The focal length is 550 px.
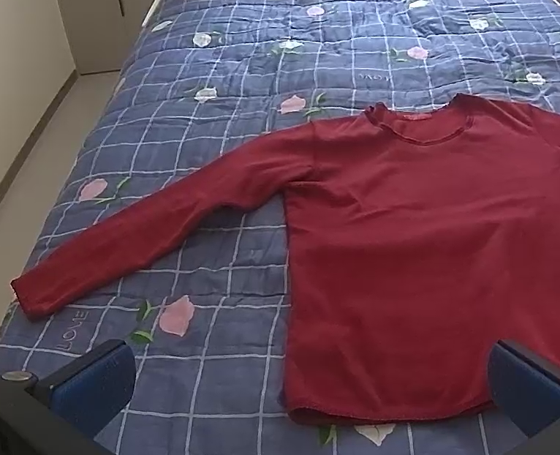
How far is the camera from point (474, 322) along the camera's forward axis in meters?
0.532

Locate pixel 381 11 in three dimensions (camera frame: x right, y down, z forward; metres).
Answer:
(0.227, -0.493, 1.169)

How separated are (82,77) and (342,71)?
163.3 cm

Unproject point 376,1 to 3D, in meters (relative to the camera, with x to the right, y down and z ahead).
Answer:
(0.227, -0.540, 1.216)

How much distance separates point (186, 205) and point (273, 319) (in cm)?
20.4

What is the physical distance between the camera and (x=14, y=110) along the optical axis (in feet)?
5.655

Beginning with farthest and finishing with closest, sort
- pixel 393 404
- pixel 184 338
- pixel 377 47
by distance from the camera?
pixel 377 47 > pixel 184 338 > pixel 393 404

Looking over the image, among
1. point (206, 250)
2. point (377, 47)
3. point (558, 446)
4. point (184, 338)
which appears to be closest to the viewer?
point (558, 446)

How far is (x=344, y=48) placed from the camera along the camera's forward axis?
1.031 metres

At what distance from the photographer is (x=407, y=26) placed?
1.097 meters

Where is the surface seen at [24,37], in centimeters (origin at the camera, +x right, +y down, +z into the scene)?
(-93.8, -67.9, 175.4)

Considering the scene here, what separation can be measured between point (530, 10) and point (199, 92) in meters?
0.775

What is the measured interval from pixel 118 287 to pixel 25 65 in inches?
59.83

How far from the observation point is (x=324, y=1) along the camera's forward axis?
1.238 meters

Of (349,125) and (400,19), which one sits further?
(400,19)

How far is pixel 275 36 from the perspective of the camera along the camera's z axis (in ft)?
3.588

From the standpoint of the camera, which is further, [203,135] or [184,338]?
[203,135]

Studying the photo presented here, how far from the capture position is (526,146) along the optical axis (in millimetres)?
729

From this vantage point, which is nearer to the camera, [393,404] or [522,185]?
[393,404]

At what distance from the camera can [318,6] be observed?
121.1 centimetres

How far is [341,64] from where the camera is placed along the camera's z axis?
98.3cm

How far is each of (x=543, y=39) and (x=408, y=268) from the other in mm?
699

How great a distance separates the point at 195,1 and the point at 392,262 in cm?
97.4
